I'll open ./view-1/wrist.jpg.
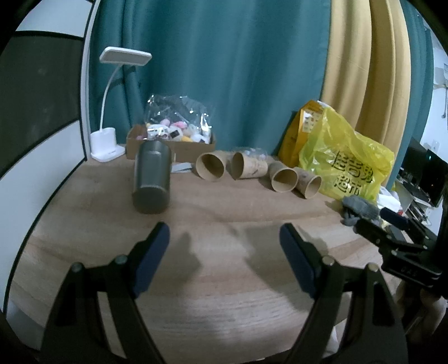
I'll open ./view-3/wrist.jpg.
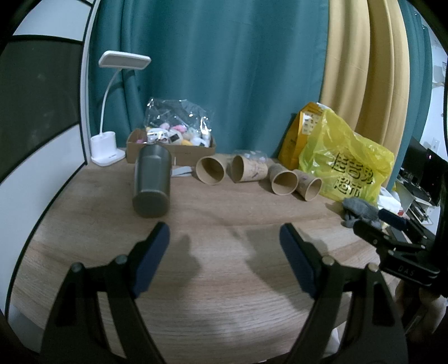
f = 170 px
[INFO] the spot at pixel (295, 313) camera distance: 17.4 cm
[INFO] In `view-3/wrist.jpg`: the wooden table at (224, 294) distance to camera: 19.7 cm
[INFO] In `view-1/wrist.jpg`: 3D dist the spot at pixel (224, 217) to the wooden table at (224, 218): 0.2 cm
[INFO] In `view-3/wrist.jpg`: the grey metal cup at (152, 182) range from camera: 27.6 cm
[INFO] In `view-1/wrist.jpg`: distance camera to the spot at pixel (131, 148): 42.6 cm
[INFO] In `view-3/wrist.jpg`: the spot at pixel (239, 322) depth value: 16.2 cm
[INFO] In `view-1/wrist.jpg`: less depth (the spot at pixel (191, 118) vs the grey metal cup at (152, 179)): the grey metal cup at (152, 179)
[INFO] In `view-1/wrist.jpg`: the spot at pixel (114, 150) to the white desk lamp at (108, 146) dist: 2.5 cm
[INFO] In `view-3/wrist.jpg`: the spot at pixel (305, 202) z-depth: 42.1 cm
